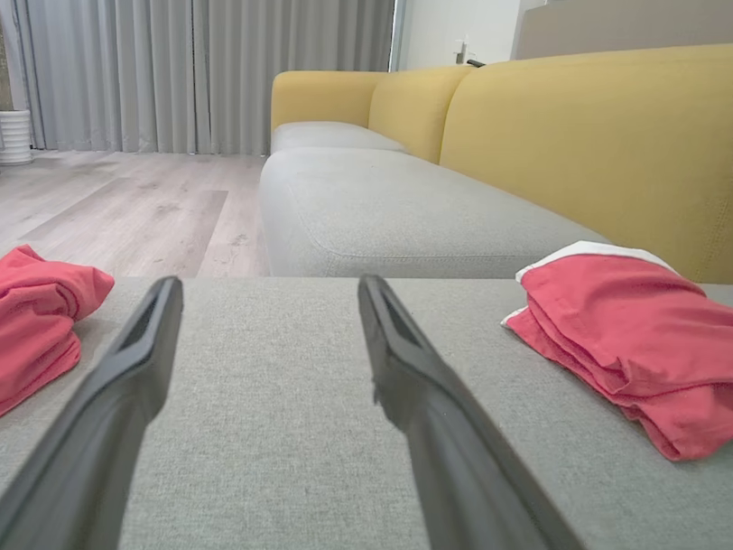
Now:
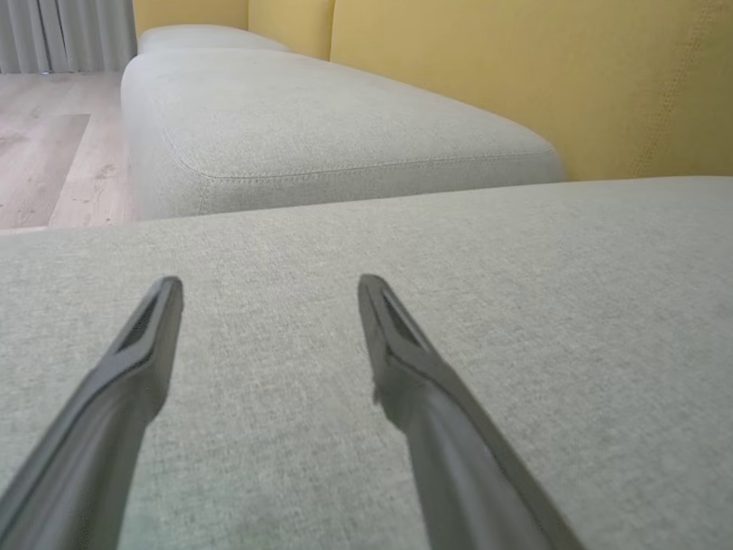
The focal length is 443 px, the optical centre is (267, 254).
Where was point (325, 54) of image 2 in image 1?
[435, 157]
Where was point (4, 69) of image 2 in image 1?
[160, 148]
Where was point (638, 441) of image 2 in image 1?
[528, 384]
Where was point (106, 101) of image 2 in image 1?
[240, 181]
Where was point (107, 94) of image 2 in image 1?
[242, 175]
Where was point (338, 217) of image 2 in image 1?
[416, 285]
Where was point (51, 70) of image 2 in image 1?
[196, 152]
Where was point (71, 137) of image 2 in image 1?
[213, 210]
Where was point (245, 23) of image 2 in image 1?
[366, 122]
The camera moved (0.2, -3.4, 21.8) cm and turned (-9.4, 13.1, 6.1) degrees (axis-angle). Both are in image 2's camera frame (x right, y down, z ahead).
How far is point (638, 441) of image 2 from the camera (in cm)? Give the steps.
Same point in image 1: (528, 384)
Lens distortion: too large to triangulate
Estimated depth ≈ 12.6 cm
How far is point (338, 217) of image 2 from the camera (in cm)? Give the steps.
Same point in image 1: (416, 285)
Lens distortion: small
With the camera's turn undone = (416, 285) rotated by (9.4, -13.1, -6.1) degrees = (308, 202)
Disparity in x = 308 - 338 = -30 px
Pixels from centre = 308 - 267 = 41 px
Depth = (focal length × move right - pixels from centre × move ahead) / disparity = (443 × 0.2 - 41 × 21.8) / (-30) = (88.6 - 893.8) / (-30) = -805.2 / (-30) = 26.8 cm
